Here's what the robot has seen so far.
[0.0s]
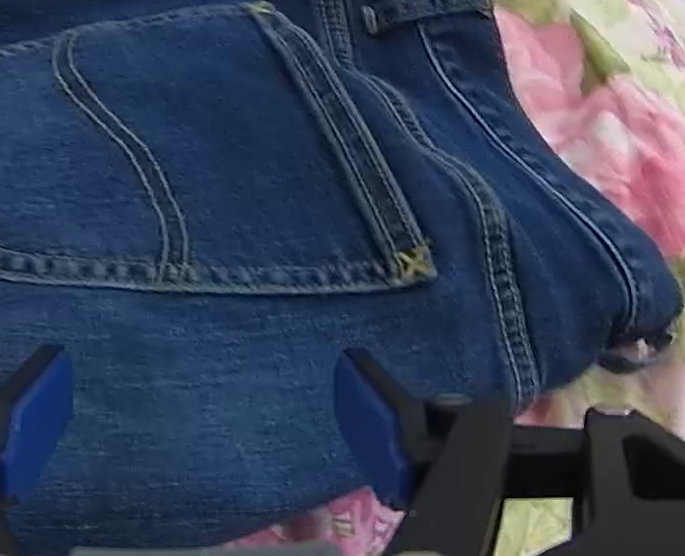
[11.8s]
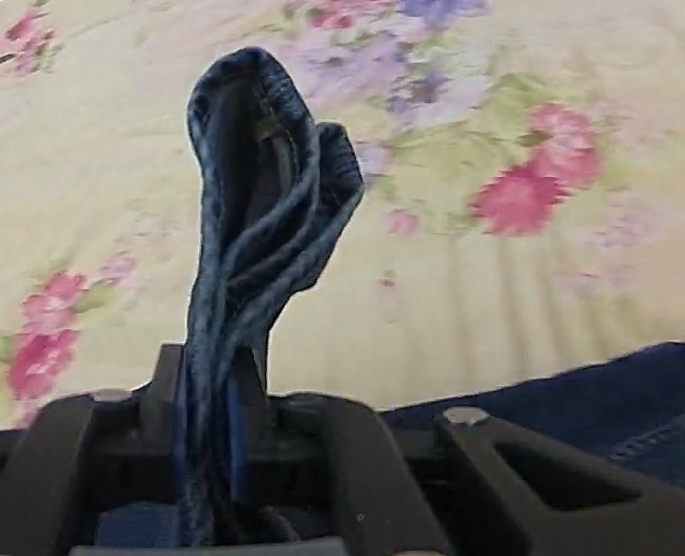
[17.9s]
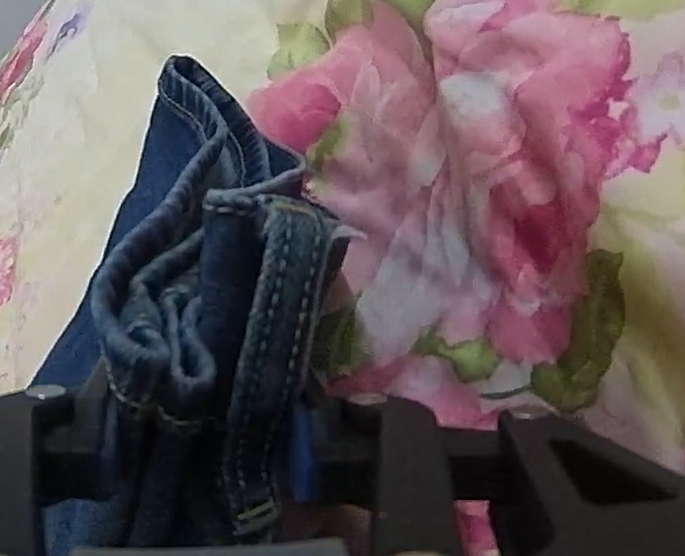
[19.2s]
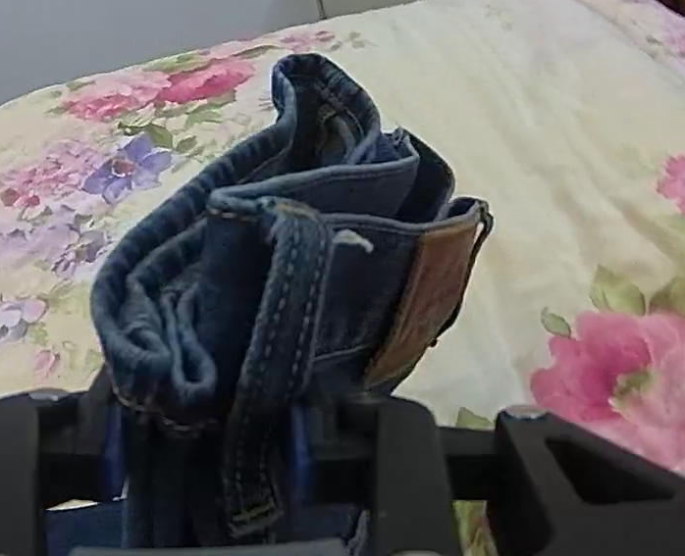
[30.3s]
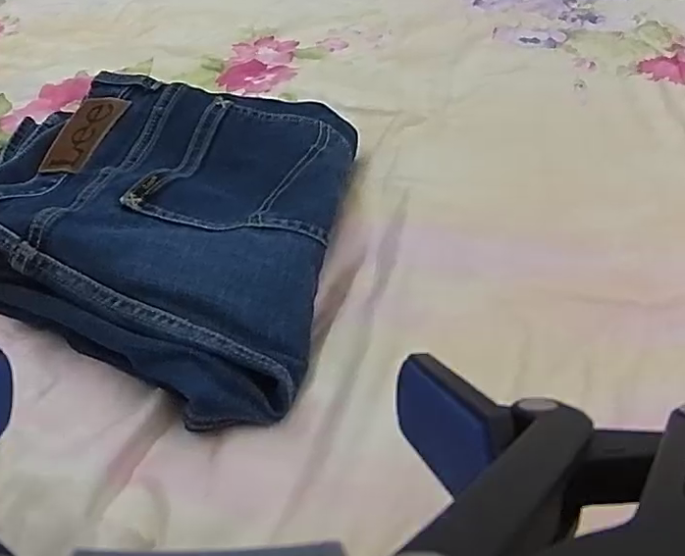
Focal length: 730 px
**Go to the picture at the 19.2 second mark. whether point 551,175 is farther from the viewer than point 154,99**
Nope

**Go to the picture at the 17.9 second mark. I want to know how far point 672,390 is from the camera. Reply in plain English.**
That's 15.4 cm.

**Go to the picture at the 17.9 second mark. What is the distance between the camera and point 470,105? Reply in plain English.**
23.4 cm from the camera.

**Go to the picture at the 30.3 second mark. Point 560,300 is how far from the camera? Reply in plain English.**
Around 42.7 cm.

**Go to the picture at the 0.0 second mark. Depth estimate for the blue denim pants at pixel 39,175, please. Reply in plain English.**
The blue denim pants at pixel 39,175 sits about 22.9 cm away.

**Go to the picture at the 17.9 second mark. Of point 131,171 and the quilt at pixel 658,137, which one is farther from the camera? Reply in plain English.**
It's point 131,171.

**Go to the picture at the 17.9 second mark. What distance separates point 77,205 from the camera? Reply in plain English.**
Roughly 44.7 cm from the viewpoint.

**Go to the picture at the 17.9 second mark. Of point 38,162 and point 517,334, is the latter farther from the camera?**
Nope

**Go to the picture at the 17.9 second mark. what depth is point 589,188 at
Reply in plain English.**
Approximately 18.3 cm.

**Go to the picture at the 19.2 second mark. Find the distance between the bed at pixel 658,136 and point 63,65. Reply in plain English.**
It's about 184.9 cm.

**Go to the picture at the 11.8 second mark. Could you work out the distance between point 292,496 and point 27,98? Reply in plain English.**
Somewhere around 95.3 cm.

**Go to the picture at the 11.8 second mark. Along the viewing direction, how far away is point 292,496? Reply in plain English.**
Roughly 9.5 cm.

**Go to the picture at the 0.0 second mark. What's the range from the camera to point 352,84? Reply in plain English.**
I'd say 27.3 cm.

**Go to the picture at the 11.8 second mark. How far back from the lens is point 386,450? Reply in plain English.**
Around 8.6 cm.

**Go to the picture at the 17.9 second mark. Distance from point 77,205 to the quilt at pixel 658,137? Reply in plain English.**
Straight line: 37.4 cm.

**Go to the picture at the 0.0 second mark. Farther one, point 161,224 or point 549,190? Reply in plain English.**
That's point 549,190.

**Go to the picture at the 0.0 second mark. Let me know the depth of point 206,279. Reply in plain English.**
I'd say 21.8 cm.

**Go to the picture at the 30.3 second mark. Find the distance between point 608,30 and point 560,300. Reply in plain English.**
46.1 cm or so.

